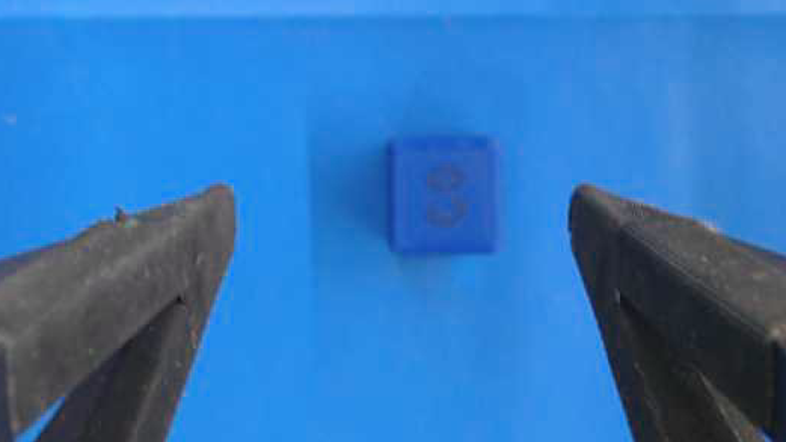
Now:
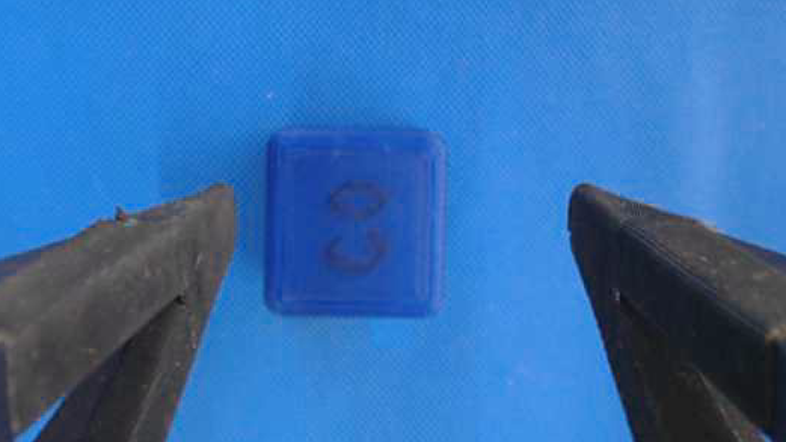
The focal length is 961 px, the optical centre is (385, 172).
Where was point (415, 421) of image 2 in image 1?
[484, 337]
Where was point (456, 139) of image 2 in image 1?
[506, 143]
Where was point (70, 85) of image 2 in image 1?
[249, 114]
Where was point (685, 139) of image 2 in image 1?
[664, 139]
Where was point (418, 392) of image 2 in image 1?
[486, 317]
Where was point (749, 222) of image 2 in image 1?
[711, 195]
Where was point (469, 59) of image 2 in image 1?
[514, 89]
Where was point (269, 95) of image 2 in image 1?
[380, 117]
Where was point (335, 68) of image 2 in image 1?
[424, 98]
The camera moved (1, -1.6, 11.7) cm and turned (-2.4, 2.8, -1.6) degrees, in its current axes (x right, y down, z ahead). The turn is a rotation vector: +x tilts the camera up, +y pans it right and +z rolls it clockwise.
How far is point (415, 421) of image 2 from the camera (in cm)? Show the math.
In image 1: (484, 337)
Lens distortion: small
Corrected for the turn = (484, 337) rotated by (2.4, -2.8, 1.6) degrees = (432, 297)
Shift in y = 297 - 421 = -124 px
Pixels from centre = 297 - 172 = 125 px
Depth = (focal length * move down - pixels from centre * move ahead) / shift = (961 * (-1.6) - 125 * 11.7) / (-124) = (-1537.6 - 1462.5) / (-124) = -3000.1 / (-124) = 24.2 cm
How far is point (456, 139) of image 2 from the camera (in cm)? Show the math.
In image 1: (506, 143)
Lens distortion: small
Corrected for the turn = (506, 143) rotated by (2.4, -2.8, 1.6) degrees = (460, 106)
Shift in y = 106 - 139 = -33 px
Pixels from centre = 106 - 172 = -66 px
Depth = (focal length * move down - pixels from centre * move ahead) / shift = (961 * (-1.6) - (-66) * 11.7) / (-33) = (-1537.6 - (-772.2)) / (-33) = -765.4 / (-33) = 23.2 cm
